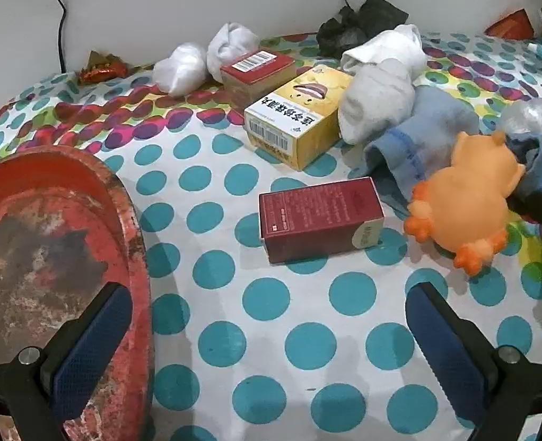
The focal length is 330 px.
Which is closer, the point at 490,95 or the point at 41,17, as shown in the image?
the point at 490,95

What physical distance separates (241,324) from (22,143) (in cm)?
31.6

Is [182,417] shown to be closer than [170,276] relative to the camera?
Yes

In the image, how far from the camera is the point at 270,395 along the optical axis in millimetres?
138

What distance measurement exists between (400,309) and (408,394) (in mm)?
44

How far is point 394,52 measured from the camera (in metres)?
0.227

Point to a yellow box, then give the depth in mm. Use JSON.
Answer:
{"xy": [297, 122], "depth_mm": 203}

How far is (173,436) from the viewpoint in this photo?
0.128 m

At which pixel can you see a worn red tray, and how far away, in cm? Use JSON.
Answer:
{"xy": [5, 255], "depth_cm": 20.2}

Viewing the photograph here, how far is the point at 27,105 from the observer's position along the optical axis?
0.998ft

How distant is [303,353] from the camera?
148 millimetres

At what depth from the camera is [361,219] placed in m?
0.156

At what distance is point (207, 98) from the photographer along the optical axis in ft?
0.938

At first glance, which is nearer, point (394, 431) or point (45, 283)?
point (394, 431)

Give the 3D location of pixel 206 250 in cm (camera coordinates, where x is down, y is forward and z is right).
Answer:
(1.8, 19.0, -3.8)

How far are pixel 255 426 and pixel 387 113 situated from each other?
0.584 ft

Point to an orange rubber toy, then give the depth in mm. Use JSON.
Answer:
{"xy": [466, 197], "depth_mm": 137}

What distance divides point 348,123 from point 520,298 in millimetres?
150

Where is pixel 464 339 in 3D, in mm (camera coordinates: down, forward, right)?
(33, 73, 51)

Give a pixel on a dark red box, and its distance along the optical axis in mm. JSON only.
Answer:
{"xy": [321, 218], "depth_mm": 159}

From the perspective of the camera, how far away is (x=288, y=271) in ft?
0.577
